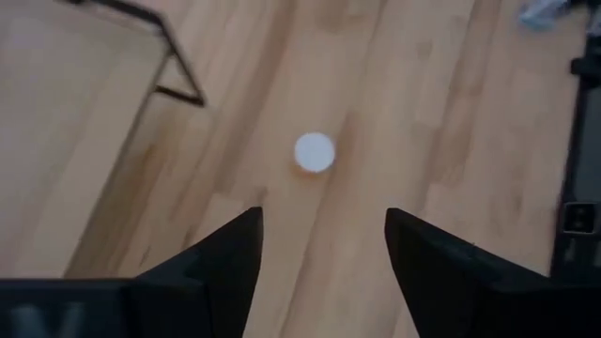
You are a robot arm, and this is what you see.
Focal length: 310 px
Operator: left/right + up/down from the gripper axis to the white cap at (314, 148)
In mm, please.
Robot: right 2 / down 36
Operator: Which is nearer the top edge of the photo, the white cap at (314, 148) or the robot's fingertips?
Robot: the white cap at (314, 148)
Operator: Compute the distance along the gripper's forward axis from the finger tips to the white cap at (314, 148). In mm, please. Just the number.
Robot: 229
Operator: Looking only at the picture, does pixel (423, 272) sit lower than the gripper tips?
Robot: yes
